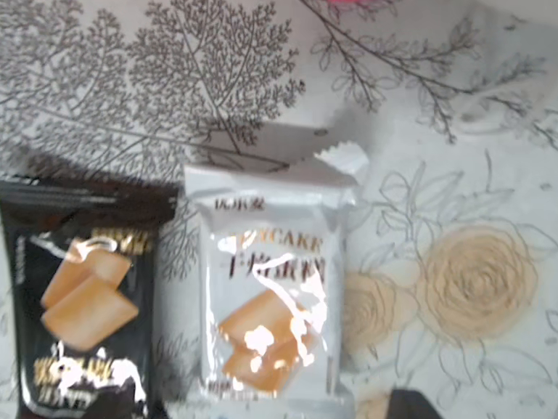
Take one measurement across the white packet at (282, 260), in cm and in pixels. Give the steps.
Actual size ~ 6.8 cm
Edges: (275, 173), (294, 399)
Apparent size = sqrt((294 - 275)**2 + (399 - 173)**2) = 227 px
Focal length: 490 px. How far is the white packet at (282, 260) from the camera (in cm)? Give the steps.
Distance = focal length * actual size / apparent size = 490 * 6.8 / 227 = 14.7 cm
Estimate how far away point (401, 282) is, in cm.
16.0
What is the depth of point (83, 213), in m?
0.15
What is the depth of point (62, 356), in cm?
14.9
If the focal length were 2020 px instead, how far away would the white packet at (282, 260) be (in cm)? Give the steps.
Distance = focal length * actual size / apparent size = 2020 * 6.8 / 227 = 60.5 cm
